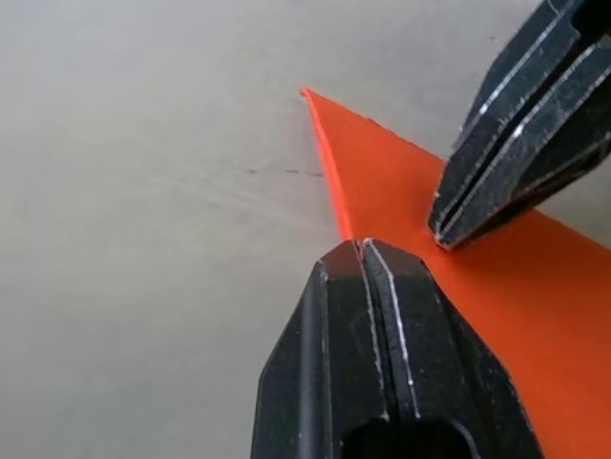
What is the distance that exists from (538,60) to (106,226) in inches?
4.52

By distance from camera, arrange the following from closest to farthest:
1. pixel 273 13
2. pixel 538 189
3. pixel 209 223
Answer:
1. pixel 538 189
2. pixel 209 223
3. pixel 273 13

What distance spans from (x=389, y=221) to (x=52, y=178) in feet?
0.31

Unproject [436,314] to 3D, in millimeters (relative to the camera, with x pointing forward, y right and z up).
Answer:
(69, 17, -11)

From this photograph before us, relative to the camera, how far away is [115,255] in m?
0.14

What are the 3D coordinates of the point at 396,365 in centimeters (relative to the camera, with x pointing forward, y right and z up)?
(6.3, 1.0, -1.6)

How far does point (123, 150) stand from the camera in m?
0.16

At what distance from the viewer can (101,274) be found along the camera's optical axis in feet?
0.46

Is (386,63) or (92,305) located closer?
(92,305)

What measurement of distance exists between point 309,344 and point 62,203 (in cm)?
11.0

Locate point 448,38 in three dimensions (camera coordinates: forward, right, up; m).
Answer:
(0.183, 0.048, 0.064)

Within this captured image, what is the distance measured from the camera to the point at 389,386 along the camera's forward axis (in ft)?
0.20

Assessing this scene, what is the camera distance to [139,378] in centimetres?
12.6

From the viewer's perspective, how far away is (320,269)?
0.08 metres

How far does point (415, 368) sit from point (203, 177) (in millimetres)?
107

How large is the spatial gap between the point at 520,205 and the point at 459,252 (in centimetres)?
1.9

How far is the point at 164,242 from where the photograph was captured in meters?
0.15

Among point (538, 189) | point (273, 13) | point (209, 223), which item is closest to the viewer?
point (538, 189)

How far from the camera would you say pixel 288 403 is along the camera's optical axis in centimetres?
6.2

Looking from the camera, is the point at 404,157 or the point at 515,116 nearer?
the point at 515,116

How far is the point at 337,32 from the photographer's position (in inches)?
7.29
